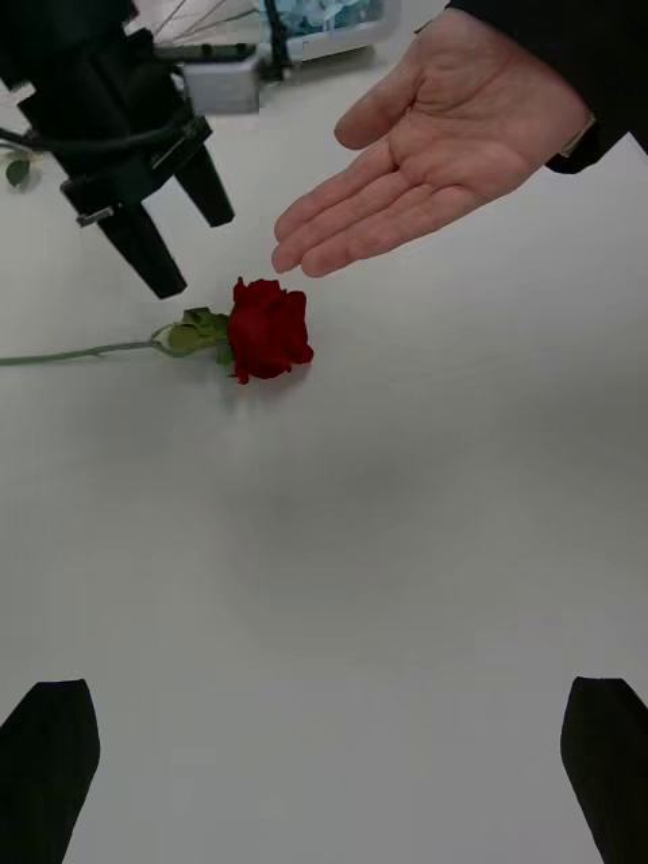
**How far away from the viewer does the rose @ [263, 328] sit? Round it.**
The rose @ [263, 328] sits about 0.42 m away.

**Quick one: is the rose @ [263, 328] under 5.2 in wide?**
Yep

